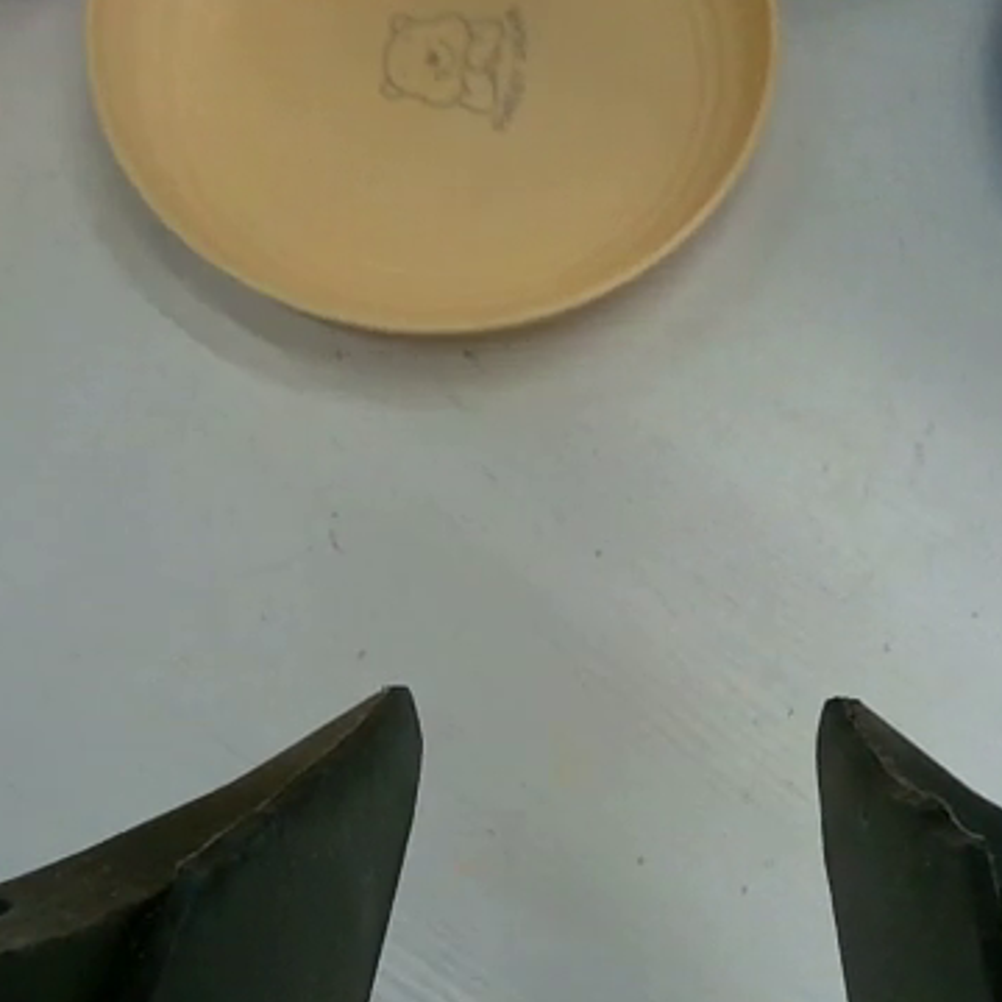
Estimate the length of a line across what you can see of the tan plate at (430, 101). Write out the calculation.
Physical size ~ 18.4 cm
Edges: (107, 126), (758, 126)
Size in the image = 758 - 107 = 651 px
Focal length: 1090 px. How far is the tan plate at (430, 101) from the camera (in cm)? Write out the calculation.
Depth = focal length * physical size / size in the image = 1090 * 18.4 / 651 = 30.8 cm
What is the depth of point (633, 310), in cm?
32.8
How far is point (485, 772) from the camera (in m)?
0.298
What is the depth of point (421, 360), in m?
0.320
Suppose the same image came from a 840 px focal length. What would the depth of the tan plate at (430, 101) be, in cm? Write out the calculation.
Depth = focal length * physical size / size in the image = 840 * 18.4 / 651 = 23.7 cm
